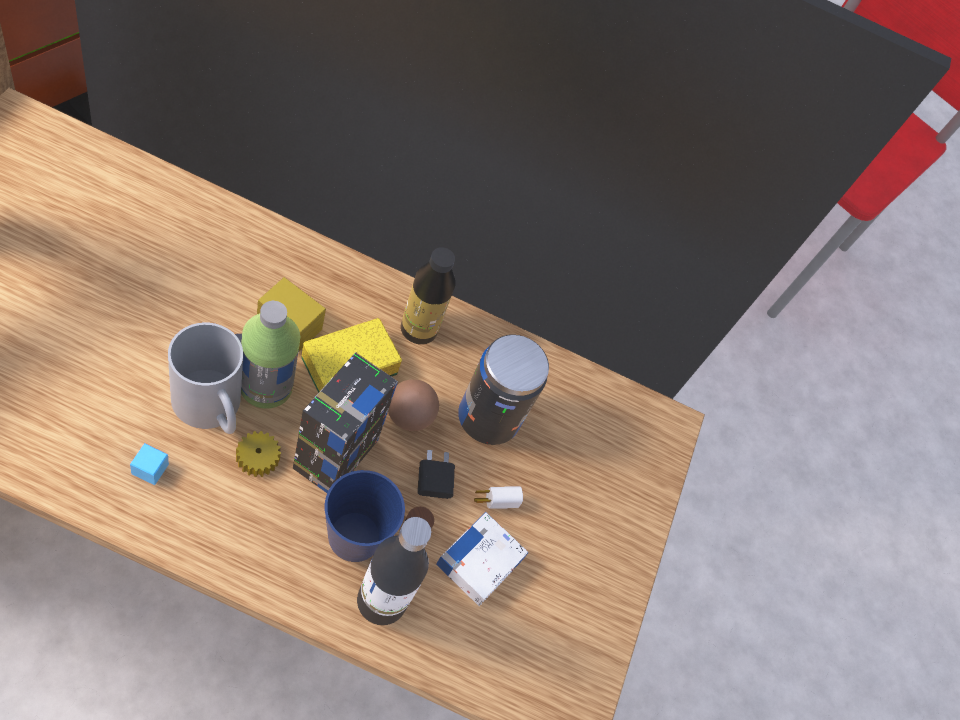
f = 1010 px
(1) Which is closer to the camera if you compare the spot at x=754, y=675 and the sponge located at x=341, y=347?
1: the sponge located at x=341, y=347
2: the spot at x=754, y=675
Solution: 1
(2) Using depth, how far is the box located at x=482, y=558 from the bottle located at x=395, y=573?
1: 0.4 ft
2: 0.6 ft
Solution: 2
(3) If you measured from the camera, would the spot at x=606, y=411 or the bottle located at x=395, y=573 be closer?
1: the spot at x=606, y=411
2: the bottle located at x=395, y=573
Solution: 2
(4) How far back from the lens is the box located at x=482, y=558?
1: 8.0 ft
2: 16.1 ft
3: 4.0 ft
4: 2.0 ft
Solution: 3
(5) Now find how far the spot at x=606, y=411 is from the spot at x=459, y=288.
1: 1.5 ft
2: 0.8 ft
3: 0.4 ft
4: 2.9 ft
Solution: 1
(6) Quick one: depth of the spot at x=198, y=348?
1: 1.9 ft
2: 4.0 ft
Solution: 2
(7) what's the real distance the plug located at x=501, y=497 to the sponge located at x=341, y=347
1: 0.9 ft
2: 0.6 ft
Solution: 1
